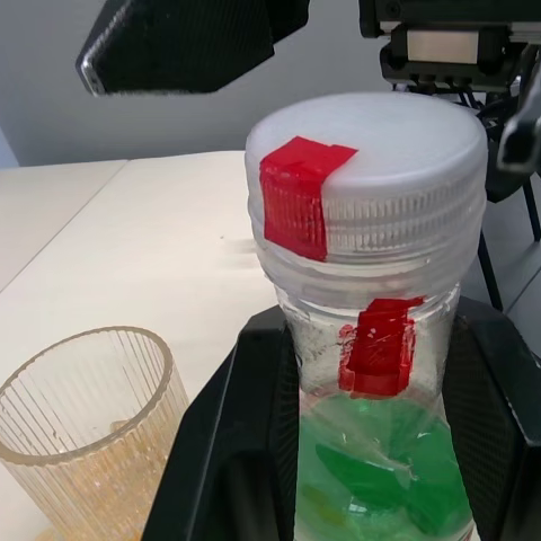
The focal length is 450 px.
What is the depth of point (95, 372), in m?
0.199
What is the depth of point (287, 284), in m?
0.068
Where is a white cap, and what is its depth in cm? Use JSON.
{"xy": [405, 203], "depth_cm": 5.6}
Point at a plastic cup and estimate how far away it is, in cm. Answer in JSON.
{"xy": [81, 425], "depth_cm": 19.3}
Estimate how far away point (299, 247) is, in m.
0.062
